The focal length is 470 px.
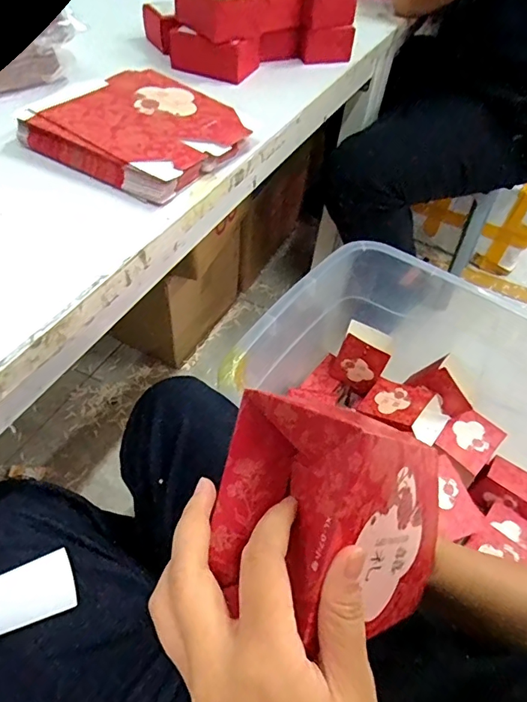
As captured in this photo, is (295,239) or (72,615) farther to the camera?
(295,239)

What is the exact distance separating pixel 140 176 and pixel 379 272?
0.608 m

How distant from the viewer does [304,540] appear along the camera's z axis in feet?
0.667

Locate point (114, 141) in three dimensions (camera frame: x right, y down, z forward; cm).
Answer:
(-14.4, -20.3, 45.4)

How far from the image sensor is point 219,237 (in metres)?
1.026

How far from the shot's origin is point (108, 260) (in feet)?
1.305

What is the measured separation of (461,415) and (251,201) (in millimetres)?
702

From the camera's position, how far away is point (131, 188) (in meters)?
0.452

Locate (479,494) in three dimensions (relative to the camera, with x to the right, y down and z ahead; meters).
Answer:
(0.436, 0.290, 0.942)

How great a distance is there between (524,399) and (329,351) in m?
0.499

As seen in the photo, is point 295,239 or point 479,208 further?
point 295,239

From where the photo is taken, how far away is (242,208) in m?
1.147

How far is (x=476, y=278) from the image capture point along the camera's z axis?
4.889 ft

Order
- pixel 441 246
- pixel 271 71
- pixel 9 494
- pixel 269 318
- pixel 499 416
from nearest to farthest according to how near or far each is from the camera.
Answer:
1. pixel 9 494
2. pixel 271 71
3. pixel 269 318
4. pixel 499 416
5. pixel 441 246

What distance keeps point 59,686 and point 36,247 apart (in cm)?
35.1

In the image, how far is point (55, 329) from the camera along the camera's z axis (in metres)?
0.353

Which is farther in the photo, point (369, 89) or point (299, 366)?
point (299, 366)

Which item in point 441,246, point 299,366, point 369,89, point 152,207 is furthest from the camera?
point 441,246

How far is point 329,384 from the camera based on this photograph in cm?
103.8

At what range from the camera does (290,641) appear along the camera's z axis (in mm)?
167

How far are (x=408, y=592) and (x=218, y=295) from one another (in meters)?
1.046

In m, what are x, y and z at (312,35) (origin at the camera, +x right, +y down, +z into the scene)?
(0.070, -0.450, 0.665)

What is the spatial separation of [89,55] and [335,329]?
2.220 feet
